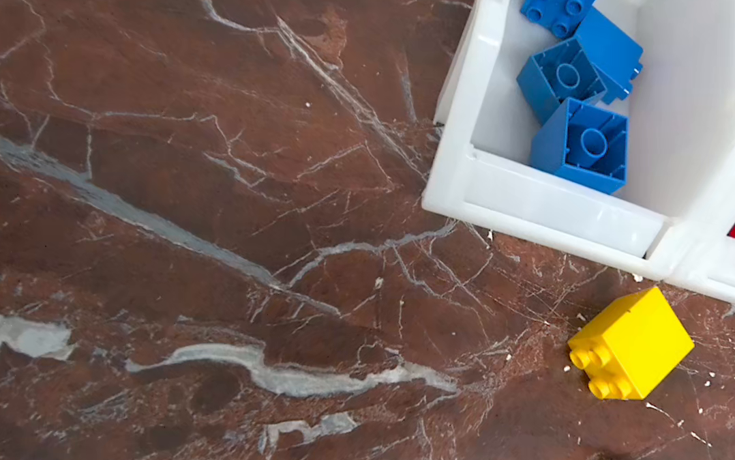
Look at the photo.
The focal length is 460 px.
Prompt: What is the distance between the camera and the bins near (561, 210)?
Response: It's roughly 18 cm from the lens.

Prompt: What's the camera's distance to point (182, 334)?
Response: Close to 20 cm.

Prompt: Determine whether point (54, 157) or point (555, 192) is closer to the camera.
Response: It's point (555, 192).

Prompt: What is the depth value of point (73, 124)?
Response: Somewhere near 22 cm.

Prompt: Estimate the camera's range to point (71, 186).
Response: 21 cm from the camera.

